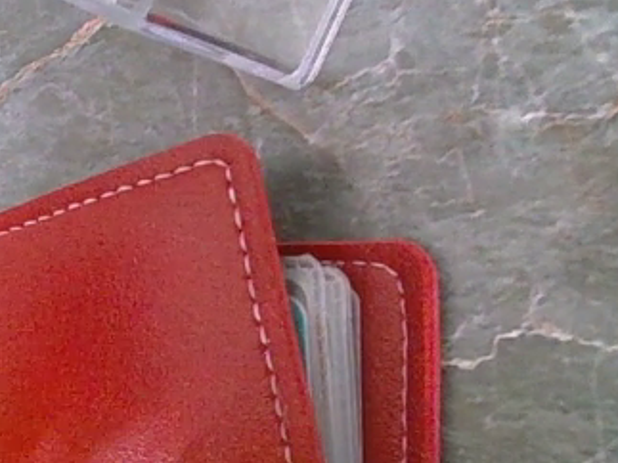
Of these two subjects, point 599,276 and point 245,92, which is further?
point 245,92

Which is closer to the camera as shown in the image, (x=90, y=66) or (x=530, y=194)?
(x=530, y=194)

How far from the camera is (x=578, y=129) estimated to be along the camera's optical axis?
9.1 centimetres

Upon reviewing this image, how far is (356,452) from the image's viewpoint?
94 millimetres

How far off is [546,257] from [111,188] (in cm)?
5.5

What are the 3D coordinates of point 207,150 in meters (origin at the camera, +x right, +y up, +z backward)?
(-0.013, 0.010, -0.093)

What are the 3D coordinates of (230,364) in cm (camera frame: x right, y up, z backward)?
(-1.0, -1.6, -9.0)

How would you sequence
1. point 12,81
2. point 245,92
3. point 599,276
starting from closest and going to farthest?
point 599,276 < point 245,92 < point 12,81

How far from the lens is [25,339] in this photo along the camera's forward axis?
103 mm

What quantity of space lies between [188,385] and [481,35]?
5.6cm

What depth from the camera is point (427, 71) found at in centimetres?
9.9

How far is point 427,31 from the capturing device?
3.91 inches

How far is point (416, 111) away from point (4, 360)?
0.07 metres

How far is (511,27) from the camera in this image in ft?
0.31

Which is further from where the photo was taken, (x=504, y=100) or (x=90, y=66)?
(x=90, y=66)

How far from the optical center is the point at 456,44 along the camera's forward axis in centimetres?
9.8

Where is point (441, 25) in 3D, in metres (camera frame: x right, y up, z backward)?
(0.016, 0.026, -0.099)

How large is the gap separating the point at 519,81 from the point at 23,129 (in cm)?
8.5

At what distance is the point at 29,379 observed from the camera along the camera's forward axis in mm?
103

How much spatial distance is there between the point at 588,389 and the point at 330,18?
0.189ft

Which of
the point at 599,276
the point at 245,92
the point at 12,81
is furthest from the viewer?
the point at 12,81

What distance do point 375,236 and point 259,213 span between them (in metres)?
0.02

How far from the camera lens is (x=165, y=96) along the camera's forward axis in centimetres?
11.8
